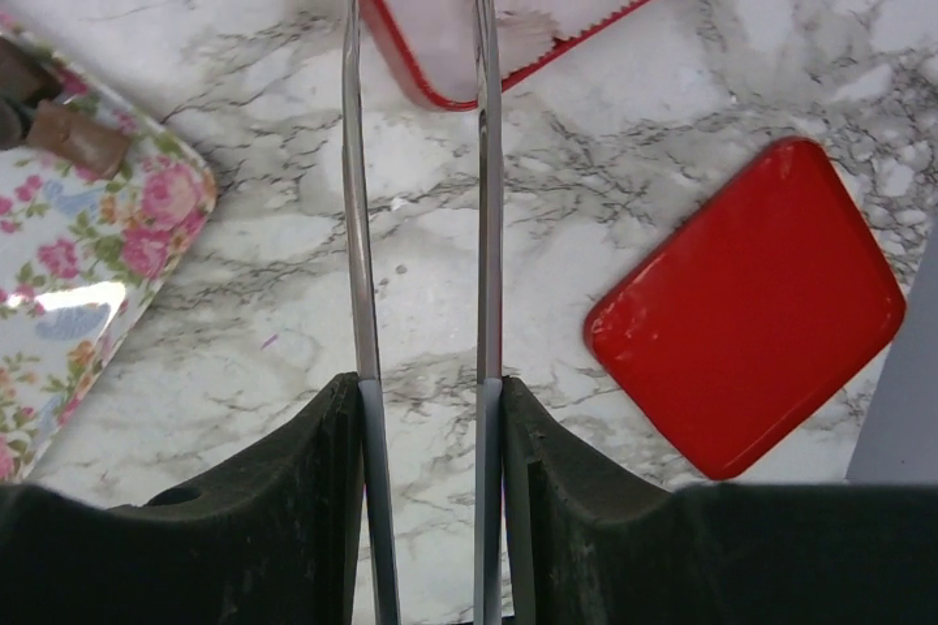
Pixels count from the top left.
> in the photo, does the chocolate located at (84,142) have to go down or up to get to the lid located at (756,311)?
down
> I need the flowered tray located at (46,248) at the lid located at (756,311). Do I move it left or right in the picture?
right
> In the picture, does the path from the flowered tray located at (46,248) to the chocolate located at (84,142) go down or up?
up
